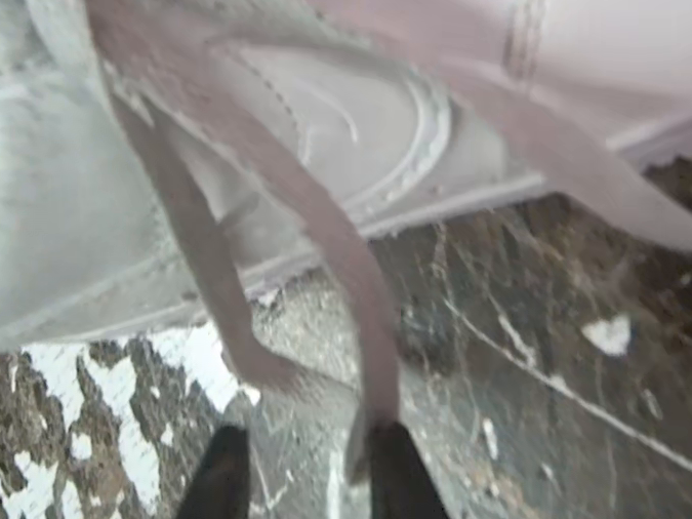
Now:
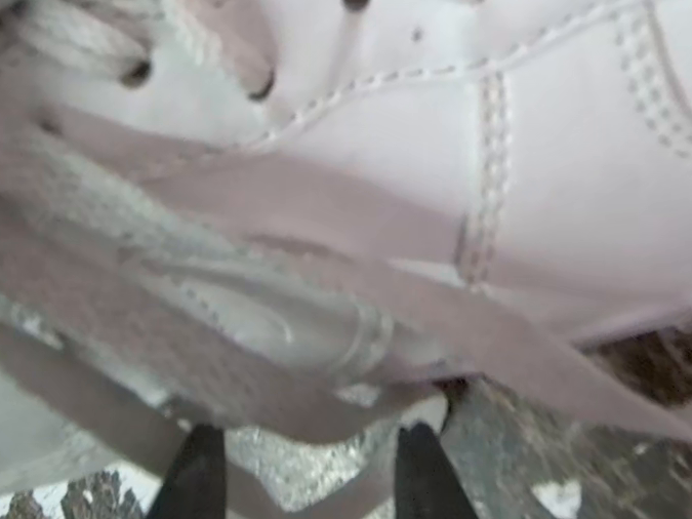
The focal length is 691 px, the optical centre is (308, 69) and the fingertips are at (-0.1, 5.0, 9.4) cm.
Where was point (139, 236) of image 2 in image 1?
[230, 7]
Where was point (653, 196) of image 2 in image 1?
out of view
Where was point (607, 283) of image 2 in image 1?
[647, 81]
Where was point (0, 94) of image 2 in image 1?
out of view
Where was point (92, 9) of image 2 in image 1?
out of view
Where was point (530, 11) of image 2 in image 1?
out of view
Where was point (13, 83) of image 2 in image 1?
out of view
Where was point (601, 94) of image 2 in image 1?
out of view
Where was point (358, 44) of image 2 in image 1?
out of view
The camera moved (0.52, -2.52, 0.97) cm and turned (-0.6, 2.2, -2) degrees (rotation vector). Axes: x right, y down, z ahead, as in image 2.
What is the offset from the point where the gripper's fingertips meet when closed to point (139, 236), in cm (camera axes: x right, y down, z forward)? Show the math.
In image 1: (230, 7)
Lens distortion: small
With the camera's turn undone = (230, 7) rotated by (0.6, -2.2, 2) degrees = (205, -4)
Disparity in y = -4 - 236 = -240 px
Pixels from centre = -4 - 69 = -73 px
Depth = (focal length × move down - pixels from centre × move ahead) / disparity = (691 × (-2.52) - (-73) × 0.97) / (-240) = (-1741.32 - (-70.81)) / (-240) = -1670.51 / (-240) = 7.0 cm
Right of the camera = (x - centre x) × depth / focal length = (139 - 308) × 7.0 / 691 = -1.7 cm
Down from the camera = (y - centre y) × depth / focal length = (236 - 69) × 7.0 / 691 = 1.7 cm
Offset = (right, down, depth) - fingertips = (-1.7, 1.7, 7.0) - (-0.1, 5.0, 9.4) = (-1.6, -3.3, -2.4) cm
Between the fingers? no
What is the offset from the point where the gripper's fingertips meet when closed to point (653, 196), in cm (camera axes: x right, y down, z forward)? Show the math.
In image 1: out of view, so can't triangulate
Depth ≈ 8.3 cm
Right of the camera = (x - centre x) × depth / focal length = (653 - 308) × 8.3 / 691 = 4.1 cm
Down from the camera = (y - centre y) × depth / focal length = (196 - 69) × 8.3 / 691 = 1.5 cm
Offset = (right, down, depth) - fingertips = (4.1, 1.5, 8.3) - (-0.1, 5.0, 9.4) = (4.2, -3.5, -1.1) cm
Between the fingers? no
